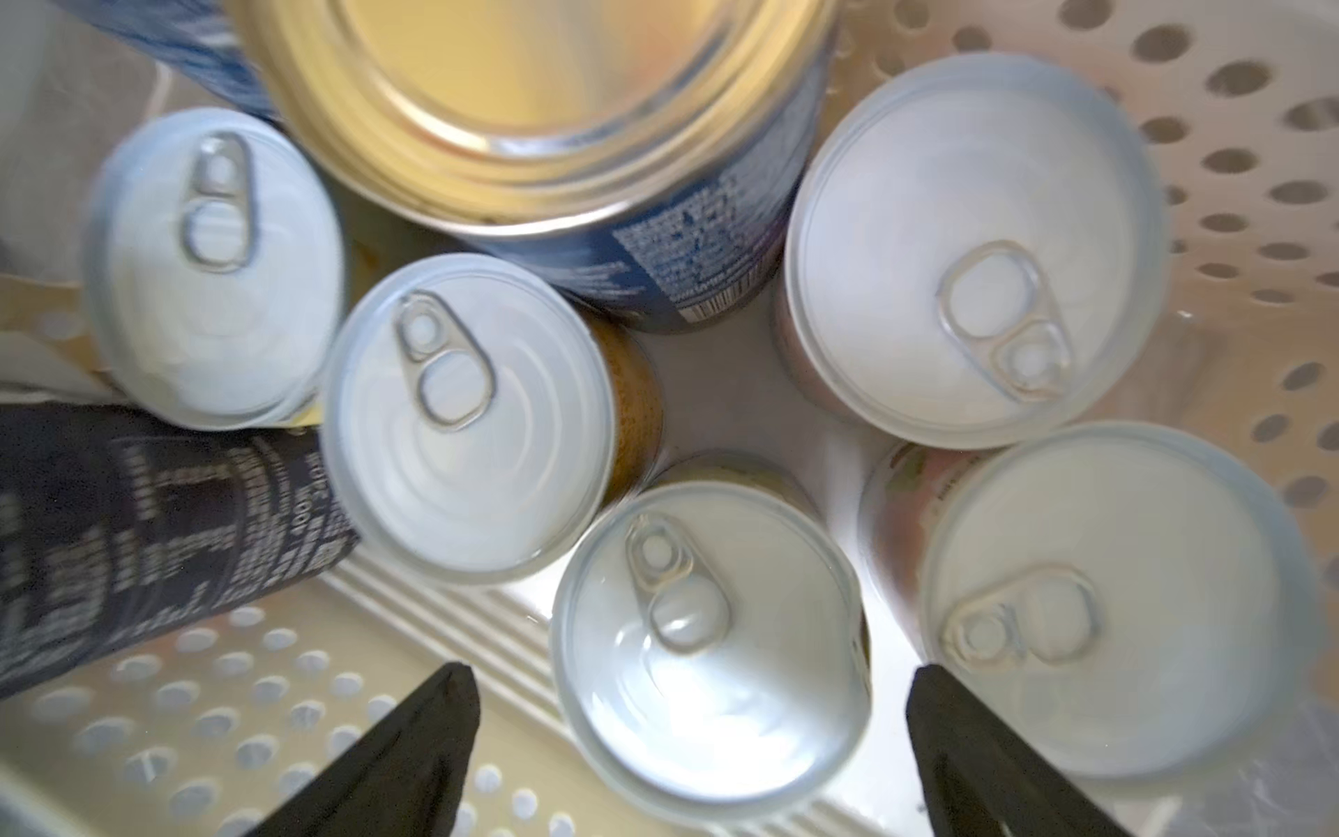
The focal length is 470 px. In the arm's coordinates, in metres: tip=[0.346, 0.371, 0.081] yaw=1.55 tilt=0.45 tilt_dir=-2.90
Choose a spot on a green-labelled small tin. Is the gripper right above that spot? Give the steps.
Green-labelled small tin: at (711, 637)
Spot straight below the gripper: (693, 656)
Gap right in the image: about 0.004 m
Gap up in the image: about 0.005 m
Image right, in the arm's axes = (cos(yaw), sin(yaw)) = (cos(1.55), sin(1.55)) = (0.021, 1.000)
Image up, in the arm's axes = (-sin(yaw), cos(yaw)) = (-1.000, 0.021)
Move = gap right * image right + gap up * image up = 0.004 * (0.021, 1.000) + 0.005 * (-1.000, 0.021) = (-0.005, 0.004) m
Target = tip + move = (0.346, 0.371) + (-0.005, 0.004) = (0.341, 0.375) m
Distance to move = sqrt((-0.005)^2 + 0.004^2) = 0.006 m
Lined up (within 0.02 m)? 0.006 < 0.02, so yes
